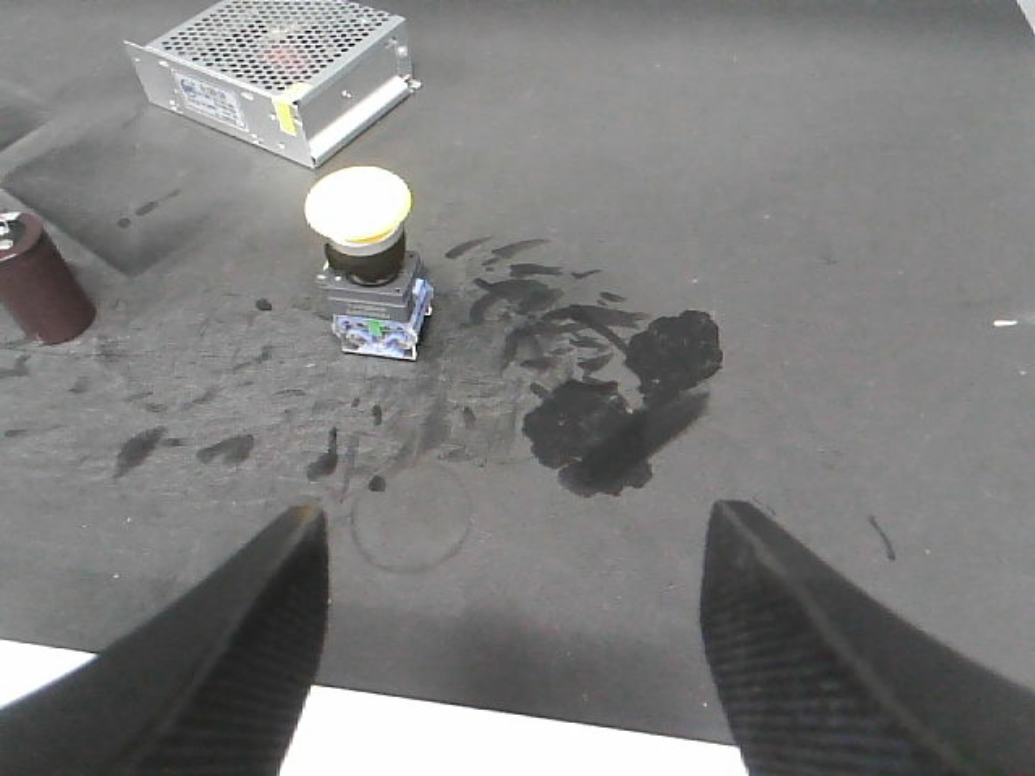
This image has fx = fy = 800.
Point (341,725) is 2.2 cm above the table.
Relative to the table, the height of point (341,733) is 2.2 cm.
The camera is 26.0 cm above the table.
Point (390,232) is 6.6 cm above the table.
